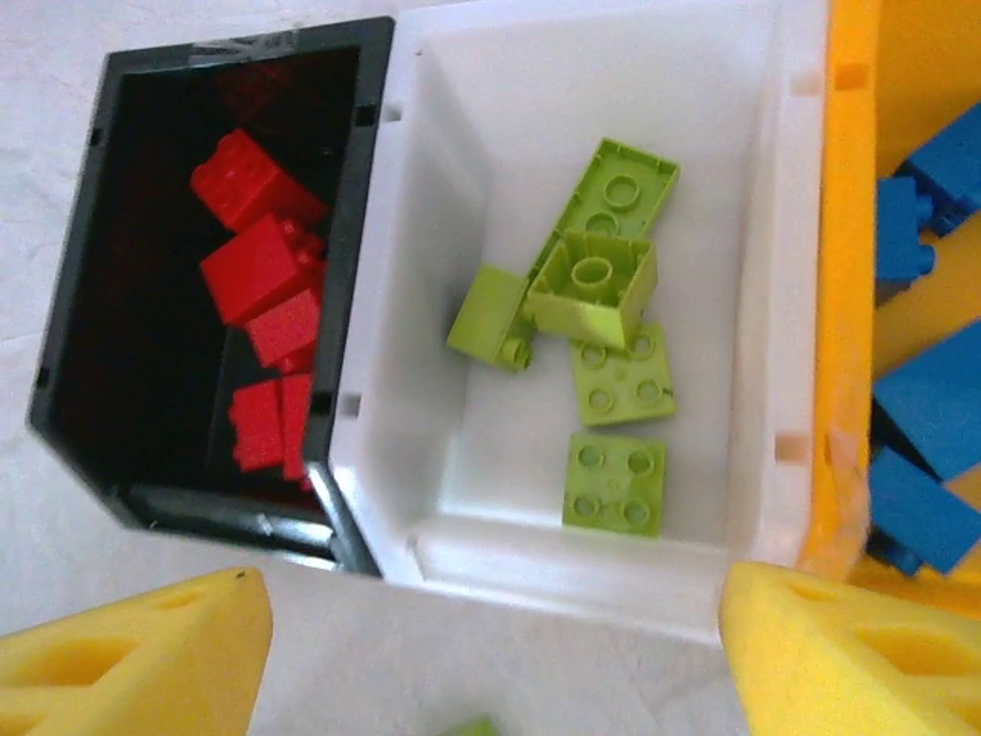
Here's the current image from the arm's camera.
Q1. Would pushing the lime green brick @ [615, 476] to the left, as seen from the camera, move it toward the blue brick @ [931, 394]?
A1. no

Q2. Swinging the camera to the right, is the black bin @ [141, 368] lost from view later or earlier than the middle of the current shot?
A2. earlier

Q3. Is the right half of the image free of the blue brick @ [931, 394]?
A3. no

Q4. Someone sees this photo directly on a screen. Which half, right or left, should they look at to find the part of the black bin @ [141, 368]?
A4. left

